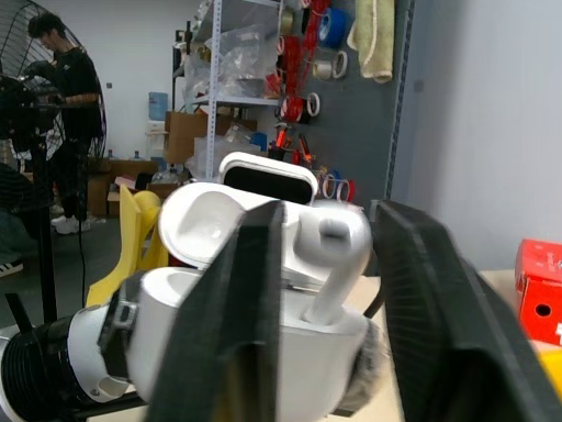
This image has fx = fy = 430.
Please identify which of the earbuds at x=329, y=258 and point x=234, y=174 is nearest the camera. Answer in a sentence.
The earbuds at x=329, y=258 and point x=234, y=174 differ in depth, and the closer of them is the earbuds at x=329, y=258.
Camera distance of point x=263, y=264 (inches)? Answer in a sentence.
Seen from the camera, point x=263, y=264 lies at a depth of 2.9 in.
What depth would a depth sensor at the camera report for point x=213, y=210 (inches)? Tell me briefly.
The depth of point x=213, y=210 is 4.8 in.
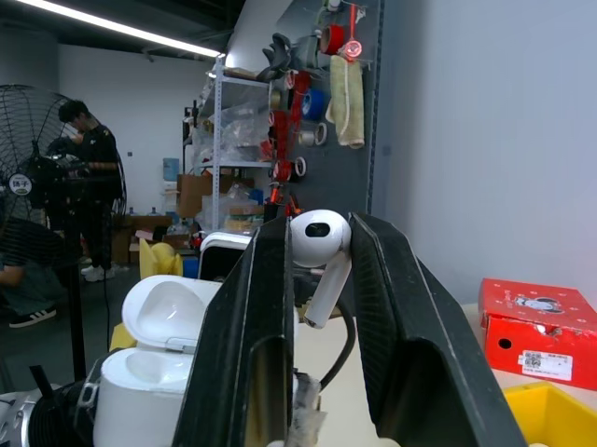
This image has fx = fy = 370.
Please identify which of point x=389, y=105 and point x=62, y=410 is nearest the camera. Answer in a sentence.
Point x=389, y=105 and point x=62, y=410 differ in depth, and the closer of them is point x=62, y=410.
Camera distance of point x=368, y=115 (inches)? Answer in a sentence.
Seen from the camera, point x=368, y=115 lies at a depth of 40.0 in.
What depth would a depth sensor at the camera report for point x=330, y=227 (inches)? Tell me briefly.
The depth of point x=330, y=227 is 3.9 in.
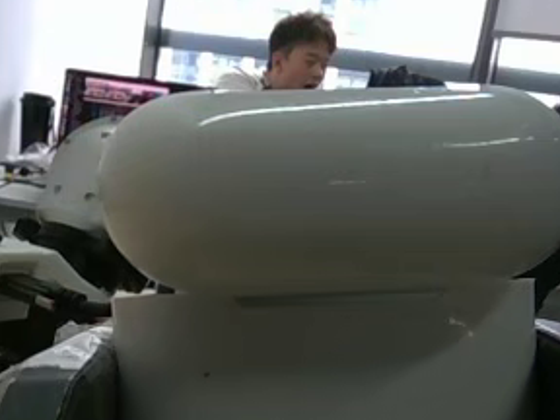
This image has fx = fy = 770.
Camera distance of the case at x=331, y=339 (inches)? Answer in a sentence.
Seen from the camera, the case at x=331, y=339 lies at a depth of 3.5 in.
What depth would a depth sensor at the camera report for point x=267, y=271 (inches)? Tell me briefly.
The depth of point x=267, y=271 is 3.2 in.
